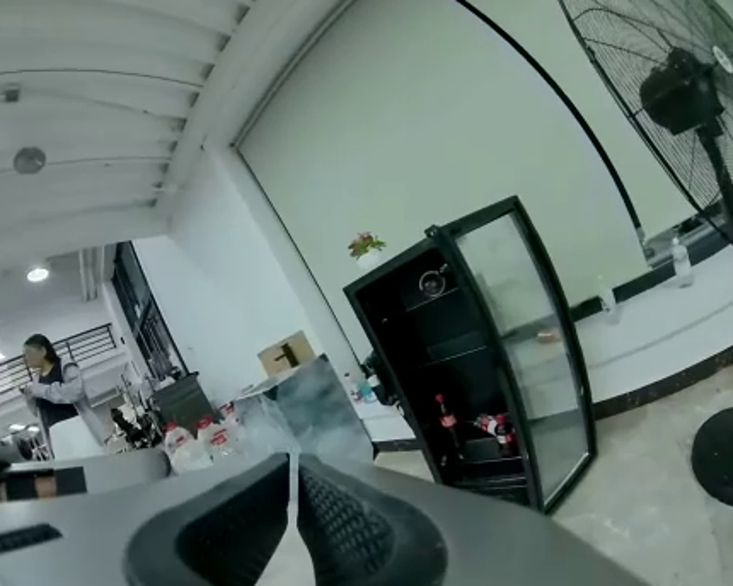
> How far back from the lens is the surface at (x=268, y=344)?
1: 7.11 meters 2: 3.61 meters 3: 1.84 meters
3
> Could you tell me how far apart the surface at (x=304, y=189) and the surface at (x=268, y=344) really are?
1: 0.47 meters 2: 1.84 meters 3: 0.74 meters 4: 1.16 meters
4
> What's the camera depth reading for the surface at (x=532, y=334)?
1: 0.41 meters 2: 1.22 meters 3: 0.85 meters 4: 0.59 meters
3
